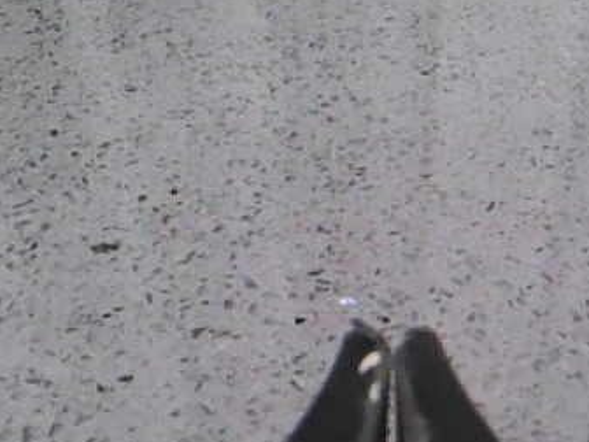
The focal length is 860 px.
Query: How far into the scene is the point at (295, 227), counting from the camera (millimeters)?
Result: 204mm, roughly.
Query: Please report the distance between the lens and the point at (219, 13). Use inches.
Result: Depth: 11.3in.
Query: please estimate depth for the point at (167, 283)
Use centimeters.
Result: Maybe 19.2cm.
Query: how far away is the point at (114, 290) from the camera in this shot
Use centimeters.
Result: 19.1cm, roughly.
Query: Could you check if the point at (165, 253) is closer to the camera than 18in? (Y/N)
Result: Y
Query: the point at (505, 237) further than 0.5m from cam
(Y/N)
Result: N
